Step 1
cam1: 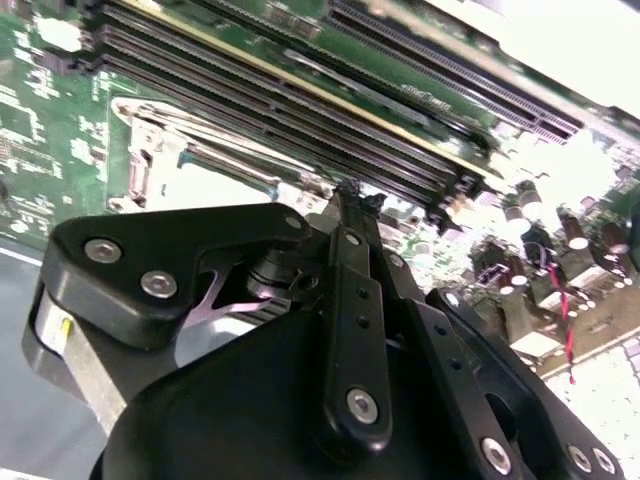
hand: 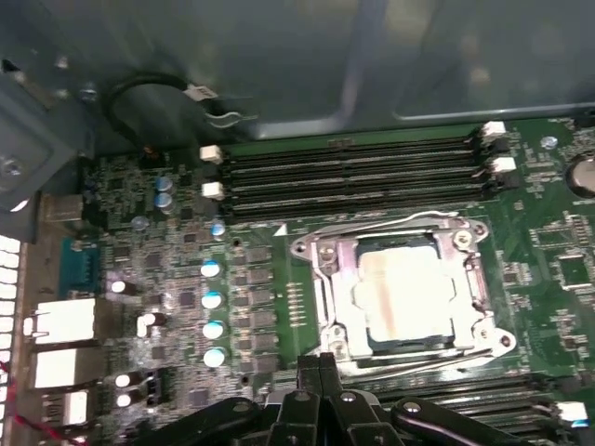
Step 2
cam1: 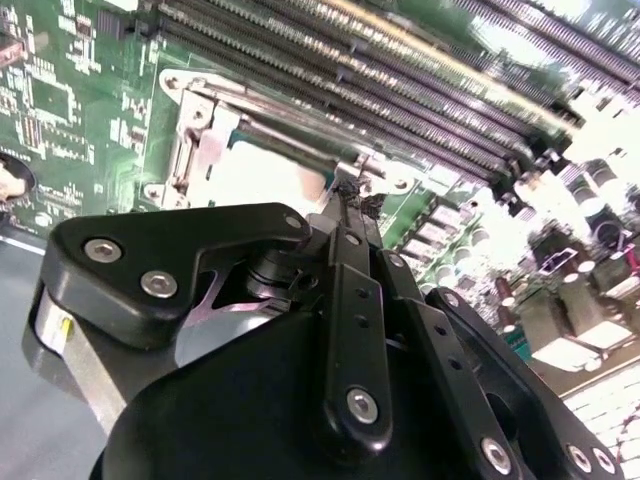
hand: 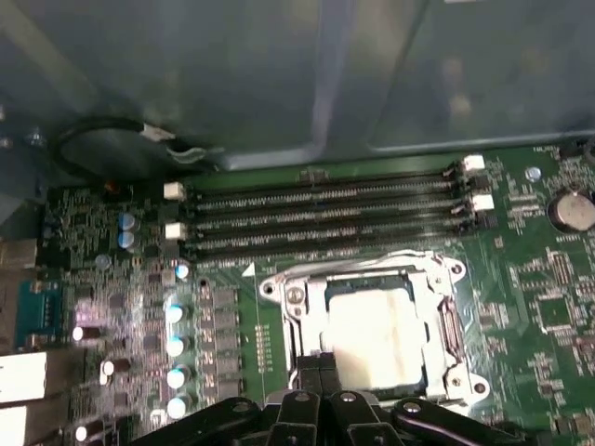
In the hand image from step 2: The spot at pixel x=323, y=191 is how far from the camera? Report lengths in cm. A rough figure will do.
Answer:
The depth of the spot at pixel x=323, y=191 is 19 centimeters.
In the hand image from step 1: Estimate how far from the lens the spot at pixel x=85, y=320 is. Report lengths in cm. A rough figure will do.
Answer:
The camera sees the spot at pixel x=85, y=320 at a depth of 15 centimeters.
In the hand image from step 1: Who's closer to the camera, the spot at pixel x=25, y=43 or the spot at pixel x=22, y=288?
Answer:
Comparing the spot at pixel x=25, y=43 and the spot at pixel x=22, y=288, the smaller distance from the camera belongs to the spot at pixel x=25, y=43.
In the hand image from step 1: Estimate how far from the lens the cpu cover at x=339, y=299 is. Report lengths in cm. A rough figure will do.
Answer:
The cpu cover at x=339, y=299 sits 18 centimeters from the camera.
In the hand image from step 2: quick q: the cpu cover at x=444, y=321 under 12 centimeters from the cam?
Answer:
No
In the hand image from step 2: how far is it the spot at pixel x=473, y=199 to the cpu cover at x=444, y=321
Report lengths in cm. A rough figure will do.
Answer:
The direct distance between the spot at pixel x=473, y=199 and the cpu cover at x=444, y=321 works out to 6 centimeters.
